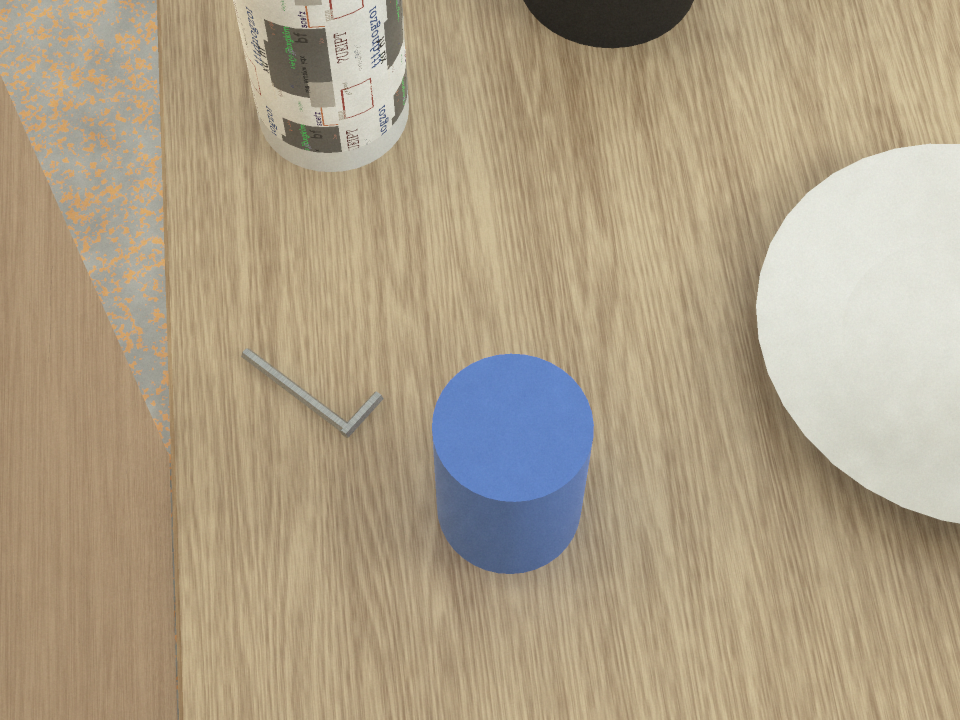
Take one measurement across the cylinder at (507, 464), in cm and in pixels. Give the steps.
Physical span ≈ 5.3 cm
Edge pixels: (434, 464), (588, 464)
Span in the image = 588 − 434 = 154 px
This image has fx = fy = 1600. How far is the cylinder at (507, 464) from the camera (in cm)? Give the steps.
Depth = focal length × physical span ÷ span in the image = 1600 × 5.3 ÷ 154 = 55.1 cm
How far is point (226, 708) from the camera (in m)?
0.592
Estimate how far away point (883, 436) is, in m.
0.633
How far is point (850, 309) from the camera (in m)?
0.662
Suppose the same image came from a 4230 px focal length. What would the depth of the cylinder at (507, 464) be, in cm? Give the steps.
Depth = focal length × physical span ÷ span in the image = 4230 × 5.3 ÷ 154 = 145.6 cm
